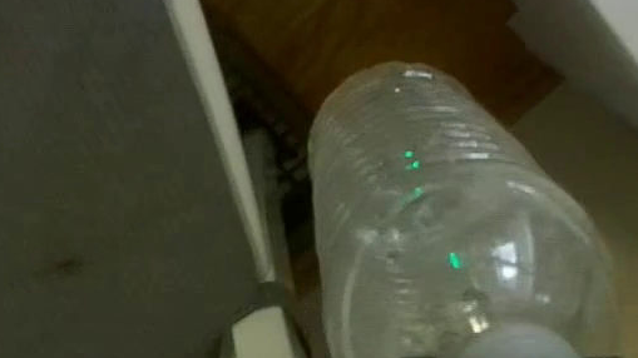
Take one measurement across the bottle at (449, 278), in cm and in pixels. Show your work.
Physical size: about 6.1 cm
Edge pixels: (322, 289), (611, 266)
Size in the image = sqrt((611 - 322)^2 + (289 - 266)^2) = 290 px
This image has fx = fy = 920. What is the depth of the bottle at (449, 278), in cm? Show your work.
Distance from the camera = focal length * physical size / size in the image = 920 * 6.1 / 290 = 19.4 cm
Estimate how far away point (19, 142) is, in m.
0.478
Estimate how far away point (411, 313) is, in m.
0.185
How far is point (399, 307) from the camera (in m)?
0.187
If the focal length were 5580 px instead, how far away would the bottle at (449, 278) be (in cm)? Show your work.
Distance from the camera = focal length * physical size / size in the image = 5580 * 6.1 / 290 = 117.4 cm
